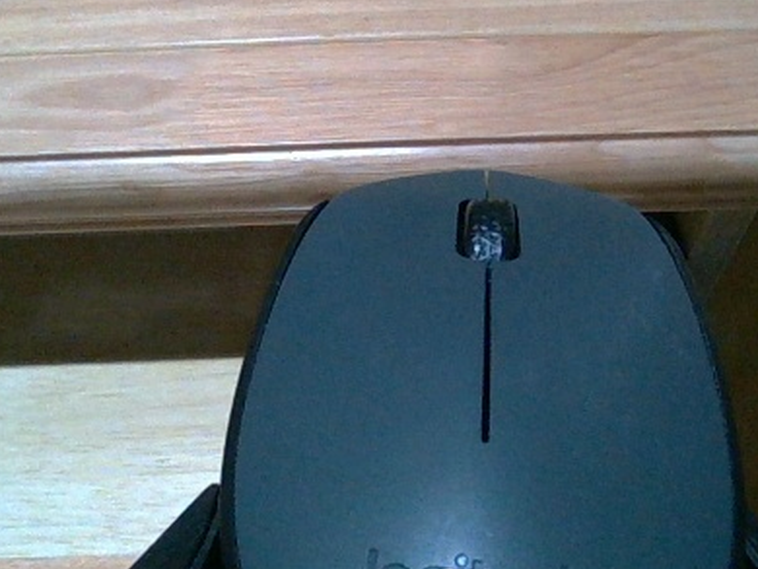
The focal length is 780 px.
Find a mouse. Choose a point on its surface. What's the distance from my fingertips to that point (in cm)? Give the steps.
Where the fingertips would meet: pixel (442, 509), depth ≈ 10.0 cm
Mouse: pixel (482, 502), depth ≈ 7.7 cm
Ahead = object depth - fingertip depth = 7.7 - 10.0 = -2.3 cm
Right of the fingertips ≈ 0.2 cm
Down from the fingertips ≈ -0.6 cm
Straight-line distance = sqrt(ahead^2 + right^2 + down^2) = sqrt((-2.3)^2 + 0.2^2 + (-0.6)^2) = 2.4 cm
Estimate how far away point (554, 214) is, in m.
0.098
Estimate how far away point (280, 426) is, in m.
0.083
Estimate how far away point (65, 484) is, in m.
0.214
